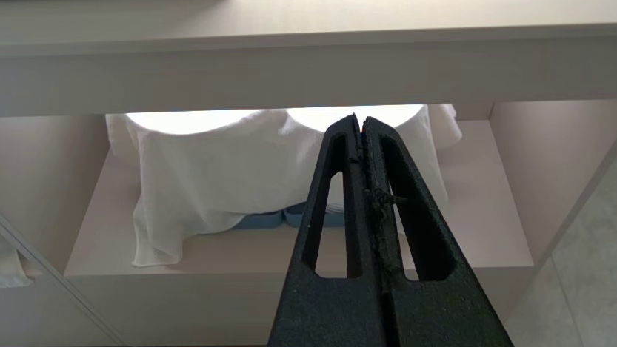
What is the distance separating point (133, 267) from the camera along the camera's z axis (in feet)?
2.82

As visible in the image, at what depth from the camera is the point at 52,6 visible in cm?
47.5

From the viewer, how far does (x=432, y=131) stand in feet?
2.53

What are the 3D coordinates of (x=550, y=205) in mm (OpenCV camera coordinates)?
(381, 50, 744)

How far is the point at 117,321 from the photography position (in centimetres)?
102.9

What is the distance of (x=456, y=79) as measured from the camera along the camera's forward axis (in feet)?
1.57

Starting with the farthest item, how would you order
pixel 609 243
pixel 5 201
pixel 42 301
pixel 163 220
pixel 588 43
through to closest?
pixel 609 243, pixel 42 301, pixel 163 220, pixel 5 201, pixel 588 43

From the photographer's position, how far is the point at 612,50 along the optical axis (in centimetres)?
45.2

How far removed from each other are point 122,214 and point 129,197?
0.118ft

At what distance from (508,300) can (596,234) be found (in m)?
0.53

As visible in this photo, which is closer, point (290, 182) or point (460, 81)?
point (460, 81)

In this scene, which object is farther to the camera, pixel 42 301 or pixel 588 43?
pixel 42 301

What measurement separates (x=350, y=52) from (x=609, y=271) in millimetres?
1127

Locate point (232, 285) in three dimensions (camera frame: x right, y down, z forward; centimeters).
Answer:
(-13.8, 20.2, 87.7)

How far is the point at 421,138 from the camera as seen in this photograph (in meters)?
0.73

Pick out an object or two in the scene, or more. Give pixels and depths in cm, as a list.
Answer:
- white cloth [215,180]: 77.3 cm

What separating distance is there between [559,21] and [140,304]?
2.836 feet

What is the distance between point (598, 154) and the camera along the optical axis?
60.2 centimetres
